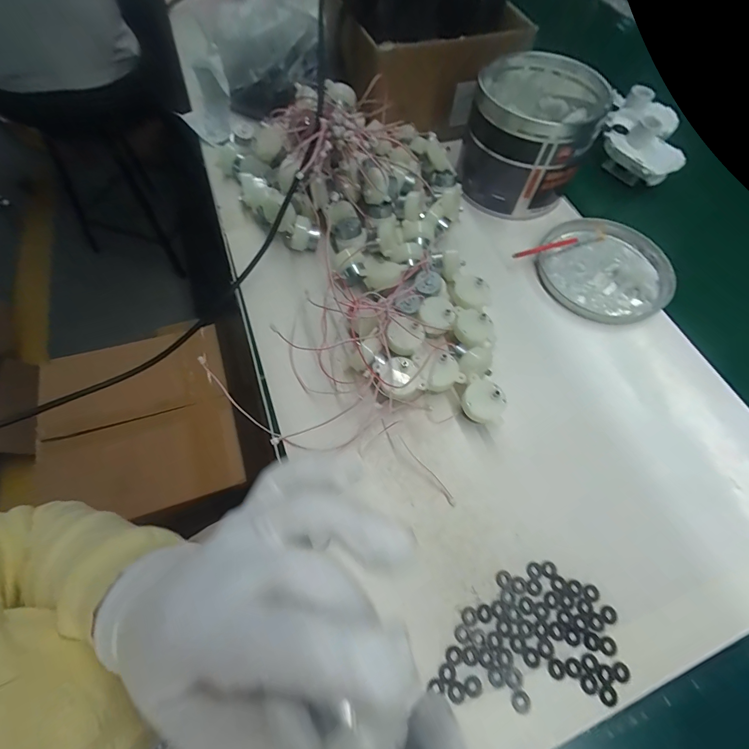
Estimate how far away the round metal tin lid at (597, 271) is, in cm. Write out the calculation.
Opposite edges: (536, 271), (674, 271)
Real size ≈ 14.4 cm
Size in pixels = 674 − 536 = 138 px
Focal length ≈ 370 px
Distance = focal length × real size / size in pixels = 370 × 14.4 / 138 = 38.6 cm
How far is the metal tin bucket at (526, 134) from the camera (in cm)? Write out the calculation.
Opposite edges: (553, 53), (515, 219)
Real size ≈ 18.5 cm
Size in pixels = √((553 − 515)² + (219 − 53)²) = 170 px
Distance = focal length × real size / size in pixels = 370 × 18.5 / 170 = 40.3 cm
